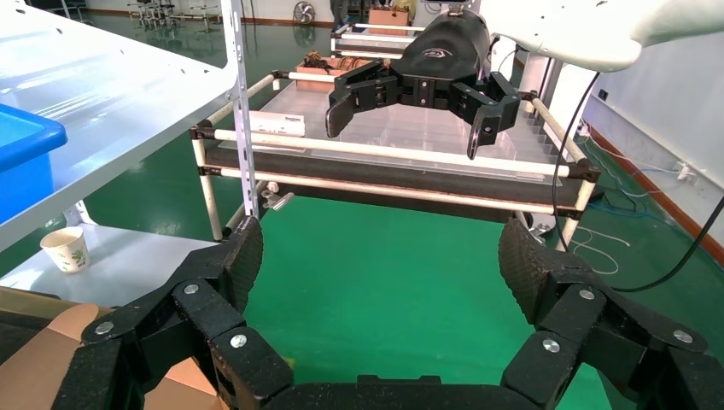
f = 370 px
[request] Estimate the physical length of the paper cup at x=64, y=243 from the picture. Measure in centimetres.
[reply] close to 9 centimetres
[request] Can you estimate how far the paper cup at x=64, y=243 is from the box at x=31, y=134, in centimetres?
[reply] About 59 centimetres, straight-line.
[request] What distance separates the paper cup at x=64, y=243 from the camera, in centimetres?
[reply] Maybe 75 centimetres.
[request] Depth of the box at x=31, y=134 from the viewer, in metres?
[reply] I'd estimate 0.28 metres.
